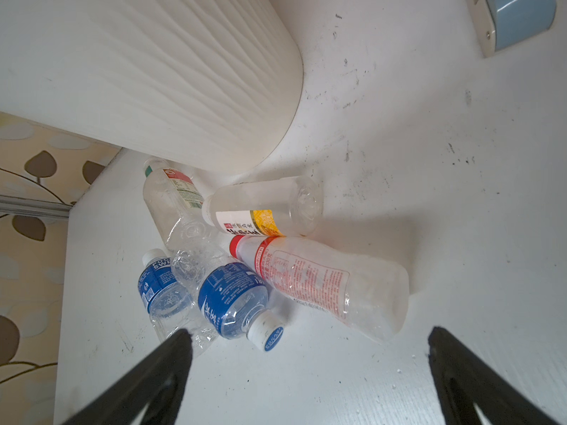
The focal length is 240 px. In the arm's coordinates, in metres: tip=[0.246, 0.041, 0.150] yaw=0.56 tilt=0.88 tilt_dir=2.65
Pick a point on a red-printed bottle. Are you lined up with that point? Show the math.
Red-printed bottle: pixel (358, 287)
Spot straight below the gripper: (368, 314)
Gap right in the picture ≈ -0.006 m
Gap up in the picture ≈ 0.017 m
Picture right, in the arm's axes = (cos(yaw), sin(yaw)) = (cos(0.56), sin(0.56)) = (0.847, 0.531)
Picture up, in the arm's axes = (-sin(yaw), cos(yaw)) = (-0.531, 0.847)
Move = gap right * picture right + gap up * picture up = -0.006 * (0.847, 0.531) + 0.017 * (-0.531, 0.847) = (-0.014, 0.011) m
Goal = tip + move = (0.246, 0.041) + (-0.014, 0.011) = (0.232, 0.052) m
Length of the move = sqrt((-0.014)^2 + 0.011^2) = 0.018 m
Lined up (within 0.02 m)? 0.018 < 0.02, so yes
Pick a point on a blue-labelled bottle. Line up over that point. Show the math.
Blue-labelled bottle: pixel (228, 289)
Spot straight below the gripper: (368, 314)
Gap right in the picture ≈ -0.145 m
Gap up in the picture ≈ 0.011 m
Picture right, in the arm's axes = (cos(yaw), sin(yaw)) = (cos(0.56), sin(0.56)) = (0.847, 0.531)
Picture up, in the arm's axes = (-sin(yaw), cos(yaw)) = (-0.531, 0.847)
Move = gap right * picture right + gap up * picture up = -0.145 * (0.847, 0.531) + 0.011 * (-0.531, 0.847) = (-0.129, -0.068) m
Goal = tip + move = (0.246, 0.041) + (-0.129, -0.068) = (0.117, -0.027) m
Length of the move = sqrt((-0.129)^2 + (-0.068)^2) = 0.146 m
Lined up already (within 0.02 m)? 0.146 >= 0.02, so no
